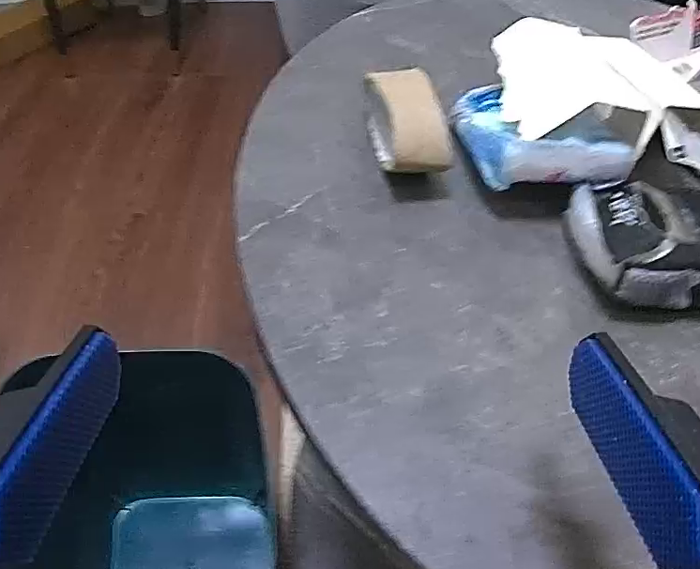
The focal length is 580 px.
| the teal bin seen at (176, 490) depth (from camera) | 63 cm |
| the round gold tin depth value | no round gold tin in view |
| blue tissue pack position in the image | (521, 150) |
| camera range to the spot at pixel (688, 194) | 20 cm |
